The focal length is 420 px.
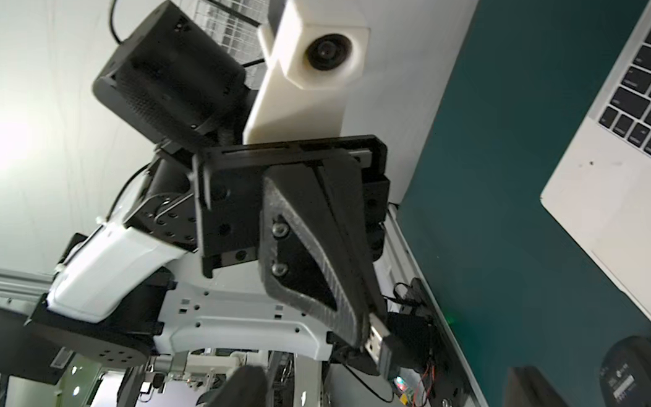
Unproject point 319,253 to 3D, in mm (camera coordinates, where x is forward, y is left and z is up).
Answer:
(169, 1, -18)

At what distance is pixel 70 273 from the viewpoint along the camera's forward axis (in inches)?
15.86

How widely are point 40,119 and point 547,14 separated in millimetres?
760

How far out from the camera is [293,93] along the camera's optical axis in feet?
0.630

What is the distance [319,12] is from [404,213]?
58.9 cm

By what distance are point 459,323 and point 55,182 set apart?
0.683 metres

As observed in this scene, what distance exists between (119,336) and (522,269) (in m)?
0.407

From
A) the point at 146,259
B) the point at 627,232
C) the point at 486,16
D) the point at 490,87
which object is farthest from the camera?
the point at 486,16

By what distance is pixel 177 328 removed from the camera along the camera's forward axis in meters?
0.463

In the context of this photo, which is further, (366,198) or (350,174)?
(366,198)

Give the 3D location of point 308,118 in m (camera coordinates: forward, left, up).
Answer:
(0.203, 0.007, 0.040)

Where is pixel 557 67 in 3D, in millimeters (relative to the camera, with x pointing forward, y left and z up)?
(425, -260, 141)

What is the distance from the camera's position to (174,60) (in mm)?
237

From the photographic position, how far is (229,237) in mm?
215

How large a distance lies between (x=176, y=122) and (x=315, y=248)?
12.8cm

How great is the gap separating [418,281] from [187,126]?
45.6 cm

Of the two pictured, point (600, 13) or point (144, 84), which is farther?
point (600, 13)

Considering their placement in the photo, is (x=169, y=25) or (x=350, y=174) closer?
(x=350, y=174)

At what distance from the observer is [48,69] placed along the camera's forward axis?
2.189 ft

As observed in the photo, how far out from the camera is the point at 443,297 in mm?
552

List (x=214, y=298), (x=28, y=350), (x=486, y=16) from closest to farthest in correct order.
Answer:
1. (x=214, y=298)
2. (x=486, y=16)
3. (x=28, y=350)

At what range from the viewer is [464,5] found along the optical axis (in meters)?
0.636

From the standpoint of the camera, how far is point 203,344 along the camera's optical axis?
1.574 feet
